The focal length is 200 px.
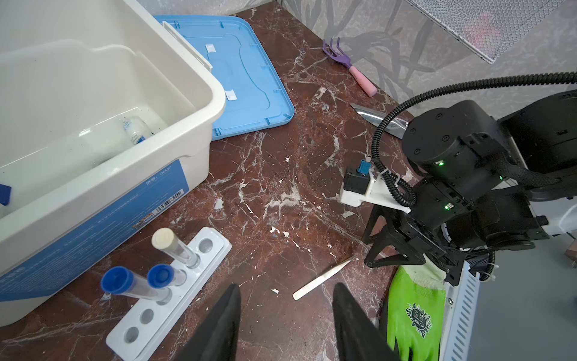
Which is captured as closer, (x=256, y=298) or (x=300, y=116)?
(x=256, y=298)

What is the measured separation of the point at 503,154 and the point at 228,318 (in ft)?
0.866

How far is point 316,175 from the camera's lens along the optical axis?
1.369 ft

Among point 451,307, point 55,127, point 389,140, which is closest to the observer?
point 55,127

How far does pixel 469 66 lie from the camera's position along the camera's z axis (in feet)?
1.646

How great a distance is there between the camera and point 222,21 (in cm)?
52.6

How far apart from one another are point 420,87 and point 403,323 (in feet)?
1.901

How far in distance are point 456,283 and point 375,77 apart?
56.4cm

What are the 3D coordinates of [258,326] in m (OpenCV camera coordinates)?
(-0.041, 0.194, 0.285)

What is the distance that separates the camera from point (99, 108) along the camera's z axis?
324mm

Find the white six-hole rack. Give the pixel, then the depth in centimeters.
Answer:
[174, 291], 23.6 centimeters

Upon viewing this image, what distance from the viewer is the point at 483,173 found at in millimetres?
215

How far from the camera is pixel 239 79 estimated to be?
0.462 meters

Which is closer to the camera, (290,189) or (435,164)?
(435,164)

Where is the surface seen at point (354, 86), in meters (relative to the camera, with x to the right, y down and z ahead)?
(0.192, -0.248, 0.579)

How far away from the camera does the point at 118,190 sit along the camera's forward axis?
0.612ft

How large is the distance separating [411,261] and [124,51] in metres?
0.496

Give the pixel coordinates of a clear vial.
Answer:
(135,129)

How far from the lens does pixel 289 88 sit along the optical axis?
50.4 cm
